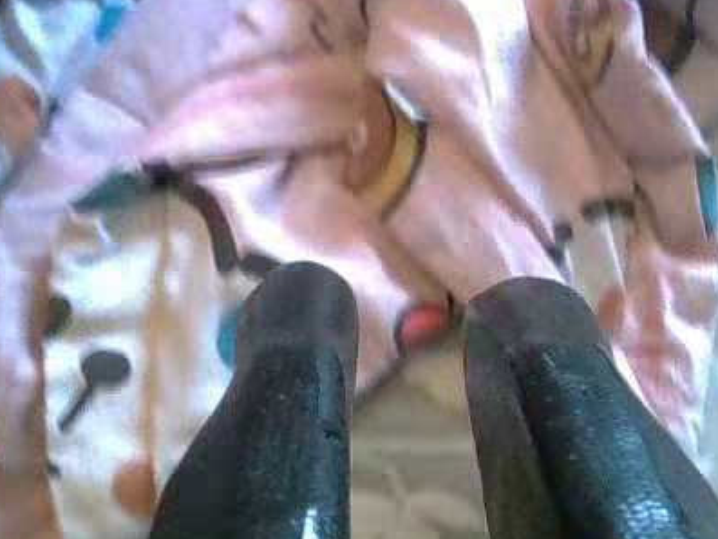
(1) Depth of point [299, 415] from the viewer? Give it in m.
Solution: approx. 0.068 meters
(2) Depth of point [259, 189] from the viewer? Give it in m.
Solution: approx. 0.311 meters
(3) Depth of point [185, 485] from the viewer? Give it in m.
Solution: approx. 0.064 meters
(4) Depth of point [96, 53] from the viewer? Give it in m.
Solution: approx. 0.338 meters
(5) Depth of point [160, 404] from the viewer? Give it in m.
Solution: approx. 0.280 meters
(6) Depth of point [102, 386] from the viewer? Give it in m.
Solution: approx. 0.281 meters
